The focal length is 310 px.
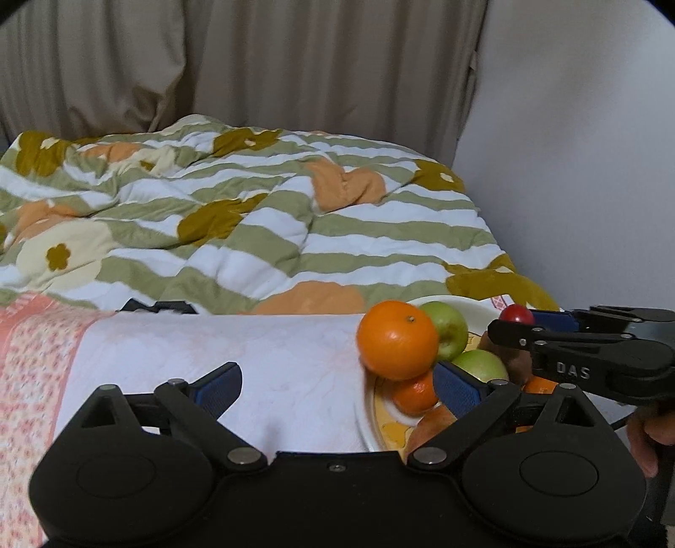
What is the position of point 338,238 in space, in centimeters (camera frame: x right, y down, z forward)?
(0.2, -12.2, 68.3)

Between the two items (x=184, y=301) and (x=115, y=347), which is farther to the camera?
(x=184, y=301)

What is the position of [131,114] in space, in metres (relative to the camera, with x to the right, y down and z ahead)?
(-0.811, -0.706, 0.894)

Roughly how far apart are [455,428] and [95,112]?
4.704ft

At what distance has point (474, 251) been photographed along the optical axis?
2.259ft

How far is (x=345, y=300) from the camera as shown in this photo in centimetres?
49.6

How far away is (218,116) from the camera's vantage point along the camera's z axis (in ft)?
3.499

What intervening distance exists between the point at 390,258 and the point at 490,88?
2.724 feet

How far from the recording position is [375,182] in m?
0.799

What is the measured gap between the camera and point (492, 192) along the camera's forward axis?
95.9 centimetres

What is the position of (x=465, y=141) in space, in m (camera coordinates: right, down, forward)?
(0.504, -0.603, 1.072)

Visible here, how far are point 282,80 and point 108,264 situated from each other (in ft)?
3.121

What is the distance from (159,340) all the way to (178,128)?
1.018 meters

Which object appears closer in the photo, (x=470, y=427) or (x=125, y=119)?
(x=470, y=427)

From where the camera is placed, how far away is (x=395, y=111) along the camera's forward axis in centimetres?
117.1

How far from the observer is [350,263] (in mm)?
615

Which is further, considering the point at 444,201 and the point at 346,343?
the point at 444,201

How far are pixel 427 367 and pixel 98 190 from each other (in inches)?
35.38

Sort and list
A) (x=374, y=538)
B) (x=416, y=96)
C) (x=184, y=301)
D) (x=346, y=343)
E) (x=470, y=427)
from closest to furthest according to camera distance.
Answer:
(x=374, y=538), (x=470, y=427), (x=346, y=343), (x=184, y=301), (x=416, y=96)

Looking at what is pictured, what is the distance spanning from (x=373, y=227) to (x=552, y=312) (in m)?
0.547

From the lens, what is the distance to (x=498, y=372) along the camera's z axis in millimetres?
210

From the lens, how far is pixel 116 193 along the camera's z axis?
2.160ft

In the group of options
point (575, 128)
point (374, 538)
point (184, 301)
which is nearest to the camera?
point (374, 538)
